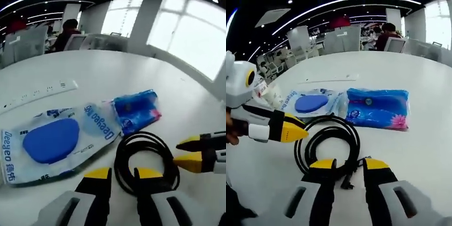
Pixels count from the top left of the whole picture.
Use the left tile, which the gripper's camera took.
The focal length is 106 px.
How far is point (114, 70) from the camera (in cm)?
42.7
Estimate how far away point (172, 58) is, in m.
1.86
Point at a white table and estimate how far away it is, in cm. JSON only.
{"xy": [181, 96], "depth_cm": 43.3}
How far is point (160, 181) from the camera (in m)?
0.07
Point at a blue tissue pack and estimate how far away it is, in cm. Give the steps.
Pixel: (136, 108)
Endpoints: (133, 94), (144, 126)
Size in the image = √((144 - 133)² + (126 - 94)²) = 34 px
Real size ≈ 7.4 cm
Distance from the camera = focal length · real size / size in the image = 106 · 7.4 / 34 = 23.1 cm
